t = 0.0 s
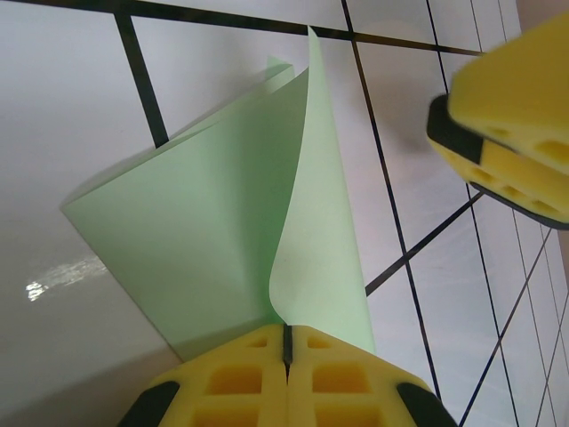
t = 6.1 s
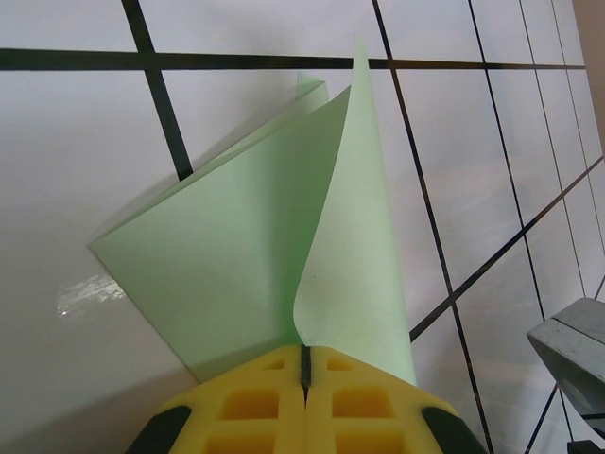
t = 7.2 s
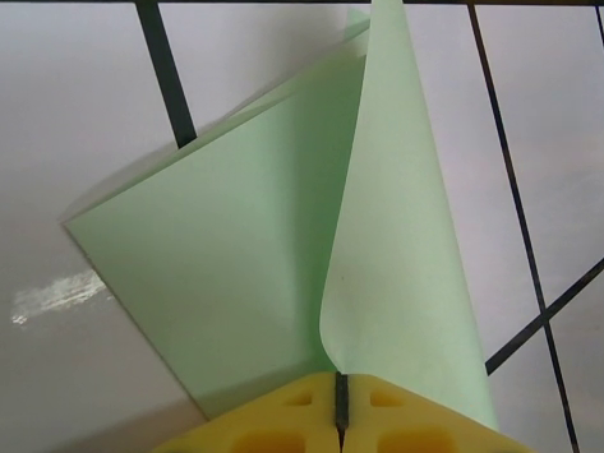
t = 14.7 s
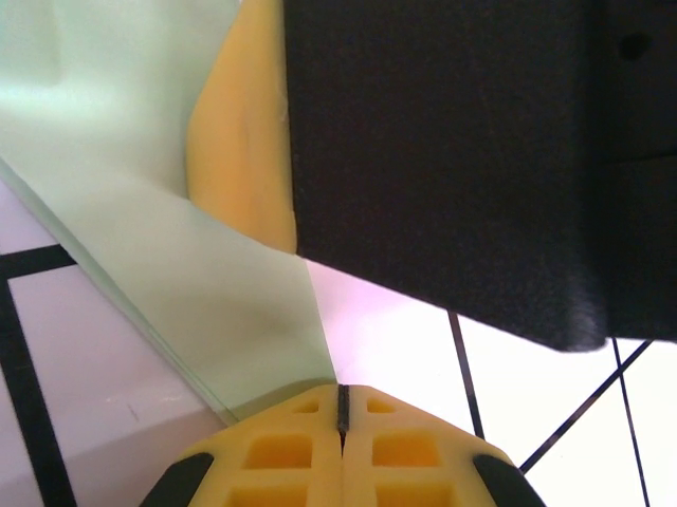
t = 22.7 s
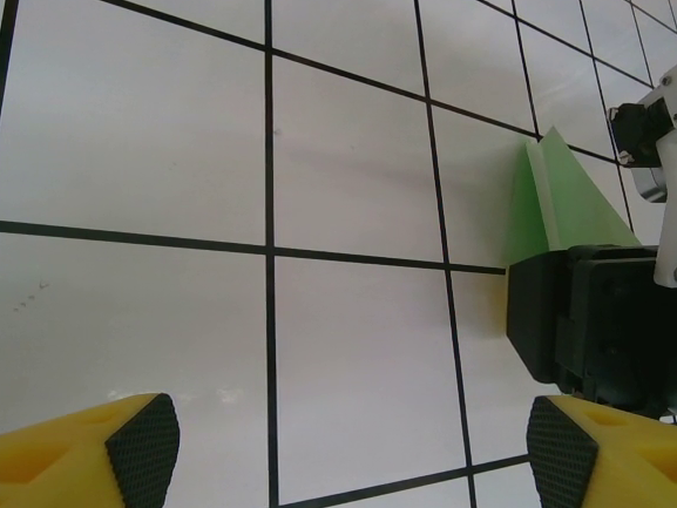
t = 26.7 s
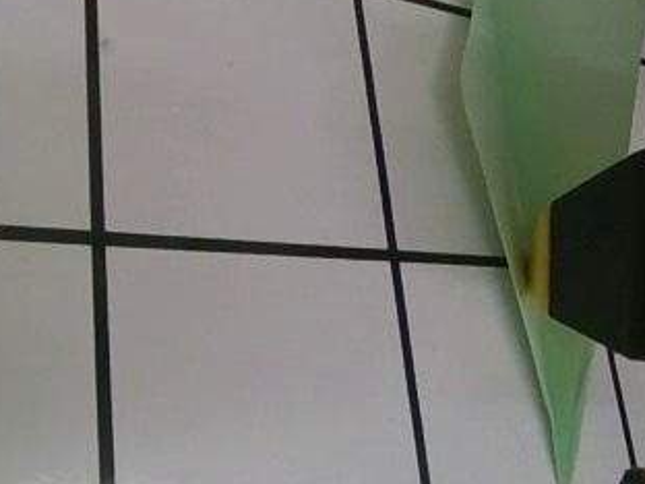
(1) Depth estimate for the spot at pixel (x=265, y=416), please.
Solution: About 0.224 m from the camera.
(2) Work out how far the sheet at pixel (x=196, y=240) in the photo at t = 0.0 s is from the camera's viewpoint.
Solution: The camera is 0.086 m from the sheet at pixel (x=196, y=240) in the photo at t = 0.0 s.
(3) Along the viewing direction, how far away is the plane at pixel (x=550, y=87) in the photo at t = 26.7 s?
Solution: Somewhere near 0.322 m.
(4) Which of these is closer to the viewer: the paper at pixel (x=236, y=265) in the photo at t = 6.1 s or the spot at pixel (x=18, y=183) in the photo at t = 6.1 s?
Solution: The spot at pixel (x=18, y=183) in the photo at t = 6.1 s, I think.
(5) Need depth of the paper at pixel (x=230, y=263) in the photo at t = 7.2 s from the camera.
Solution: Around 0.090 m.
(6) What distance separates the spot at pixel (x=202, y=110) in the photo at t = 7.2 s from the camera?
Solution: 0.089 m from the camera.
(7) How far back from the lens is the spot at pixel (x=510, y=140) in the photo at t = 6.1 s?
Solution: Depth: 0.228 m.
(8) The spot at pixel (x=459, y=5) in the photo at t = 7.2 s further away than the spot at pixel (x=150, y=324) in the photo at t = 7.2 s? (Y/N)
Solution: Y
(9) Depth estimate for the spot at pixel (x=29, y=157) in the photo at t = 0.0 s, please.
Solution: I'd say 0.065 m.
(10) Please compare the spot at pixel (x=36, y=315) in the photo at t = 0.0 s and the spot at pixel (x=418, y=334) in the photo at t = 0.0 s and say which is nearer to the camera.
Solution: The spot at pixel (x=36, y=315) in the photo at t = 0.0 s is nearer the lens.
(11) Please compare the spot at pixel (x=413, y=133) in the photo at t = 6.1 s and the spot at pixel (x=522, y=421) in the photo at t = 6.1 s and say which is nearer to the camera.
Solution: the spot at pixel (x=413, y=133) in the photo at t = 6.1 s
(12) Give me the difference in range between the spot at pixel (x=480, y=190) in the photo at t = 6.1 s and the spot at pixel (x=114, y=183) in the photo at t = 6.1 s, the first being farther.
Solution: 0.114 m.
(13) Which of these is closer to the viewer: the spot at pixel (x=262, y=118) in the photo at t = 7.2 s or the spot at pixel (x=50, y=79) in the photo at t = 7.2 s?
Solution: The spot at pixel (x=50, y=79) in the photo at t = 7.2 s is in front.
